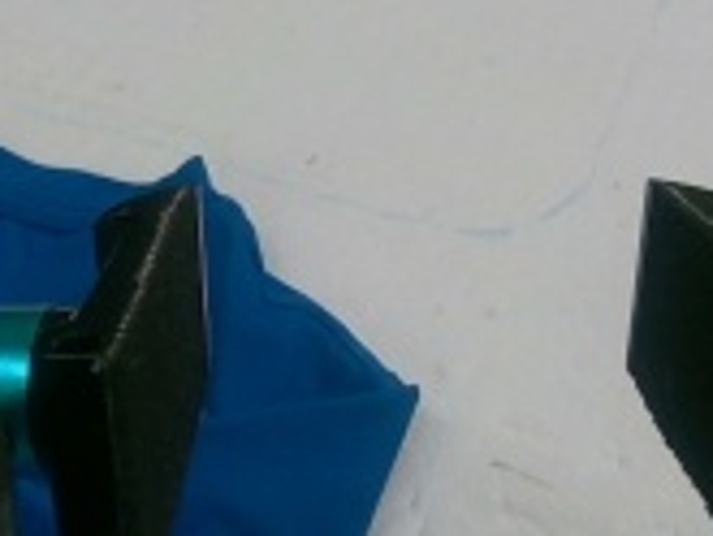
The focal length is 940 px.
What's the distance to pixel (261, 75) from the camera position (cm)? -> Approximately 30.8 cm.
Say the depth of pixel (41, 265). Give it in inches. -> That's 9.6 in.
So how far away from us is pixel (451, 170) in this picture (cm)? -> It's about 27.1 cm away.
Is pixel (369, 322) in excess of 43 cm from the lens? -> No.
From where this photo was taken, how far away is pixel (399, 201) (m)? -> That's 0.263 m.
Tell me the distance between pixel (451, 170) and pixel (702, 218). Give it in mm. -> Around 179 mm, point to point.
